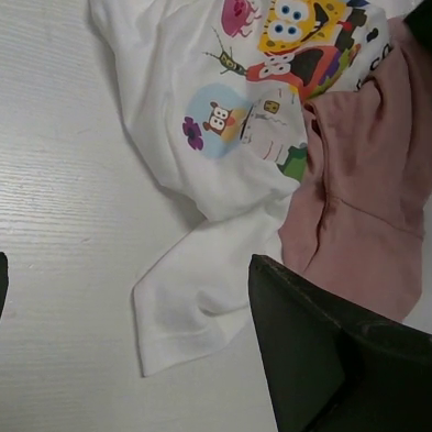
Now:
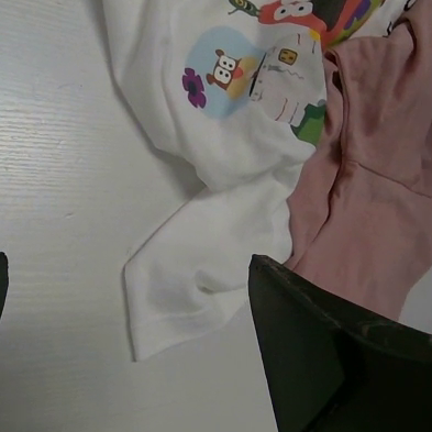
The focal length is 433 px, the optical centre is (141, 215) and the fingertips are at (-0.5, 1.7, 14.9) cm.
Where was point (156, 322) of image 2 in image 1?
[162, 340]
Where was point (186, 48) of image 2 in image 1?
[185, 101]
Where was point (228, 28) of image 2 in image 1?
[220, 84]
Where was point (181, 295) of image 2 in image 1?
[185, 315]
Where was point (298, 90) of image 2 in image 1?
[282, 134]
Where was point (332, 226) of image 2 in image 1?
[321, 257]
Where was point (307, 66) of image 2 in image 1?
[288, 114]
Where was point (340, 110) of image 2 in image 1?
[320, 153]
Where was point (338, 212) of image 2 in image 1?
[326, 244]
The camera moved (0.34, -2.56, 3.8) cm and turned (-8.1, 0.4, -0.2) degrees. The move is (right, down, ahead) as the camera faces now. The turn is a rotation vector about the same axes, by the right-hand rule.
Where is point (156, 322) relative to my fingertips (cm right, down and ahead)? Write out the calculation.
Match in image 1: (162, 340)
Lens distortion: small
Corrected for the turn = (162, 340) rotated by (8.1, -0.4, 0.2) degrees = (158, 276)
Shift in y = 276 - 322 = -46 px
Pixels from centre = 276 - 215 = 61 px
Depth = (focal length × move down - pixels from centre × move ahead) / shift = (433 × (-2.56) - 61 × 3.8) / (-46) = (-1108.48 - 231.8) / (-46) = -1340.28 / (-46) = 29.1 cm
Right of the camera = (x - centre x) × depth / focal length = (156 - 141) × 29.1 / 433 = 1.0 cm
Down from the camera = (y - centre y) × depth / focal length = (322 - 215) × 29.1 / 433 = 7.2 cm
Offset = (right, down, depth) - fingertips = (1.0, 7.2, 29.1) - (-0.5, 1.7, 14.9) = (1.5, 5.5, 14.2) cm
Would closing now pinch that exact spot? no
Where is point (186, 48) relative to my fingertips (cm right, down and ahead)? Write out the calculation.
Match in image 1: (185, 101)
Lens distortion: small
Corrected for the turn = (185, 101) rotated by (8.1, -0.4, 0.2) degrees = (185, 33)
Shift in y = 33 - 48 = -15 px
Pixels from centre = 33 - 215 = -182 px
Depth = (focal length × move down - pixels from centre × move ahead) / shift = (433 × (-2.56) - (-182) × 3.8) / (-15) = (-1108.48 - (-691.6)) / (-15) = -416.88 / (-15) = 27.8 cm
Right of the camera = (x - centre x) × depth / focal length = (186 - 141) × 27.8 / 433 = 2.9 cm
Down from the camera = (y - centre y) × depth / focal length = (48 - 215) × 27.8 / 433 = -10.7 cm
Offset = (right, down, depth) - fingertips = (2.9, -10.7, 27.8) - (-0.5, 1.7, 14.9) = (3.4, -12.4, 12.9) cm
Would closing now pinch that exact spot? no
